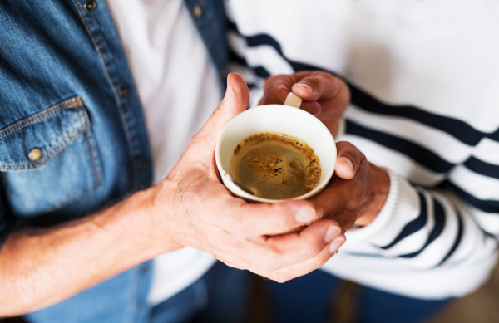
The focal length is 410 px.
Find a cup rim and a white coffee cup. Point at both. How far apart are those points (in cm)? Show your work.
Cup rim: pixel (262, 199), depth ~ 27.6 cm
White coffee cup: pixel (276, 124), depth ~ 32.9 cm
Difference in the image plane ~ 5.7 cm
Depth difference = 32.9 - 27.6 = 5.3 cm
Distance = sqrt(difference in the image plane**2 + depth difference**2) = sqrt(5.7**2 + 5.3**2) = 7.8 cm
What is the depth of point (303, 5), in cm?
40.5
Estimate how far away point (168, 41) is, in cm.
42.3
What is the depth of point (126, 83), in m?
0.399
